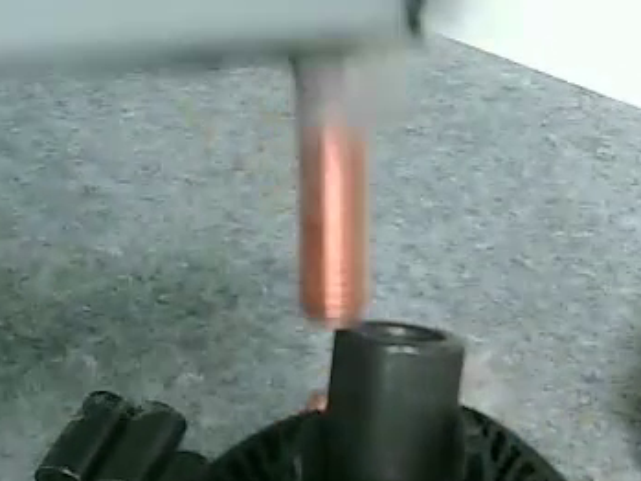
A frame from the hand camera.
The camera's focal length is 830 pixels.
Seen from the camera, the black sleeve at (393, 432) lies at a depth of 4.3 in.
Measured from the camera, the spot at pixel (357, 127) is 4.2 in away.
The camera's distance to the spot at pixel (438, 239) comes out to 14.9 in.
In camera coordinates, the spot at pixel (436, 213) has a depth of 15.5 in.
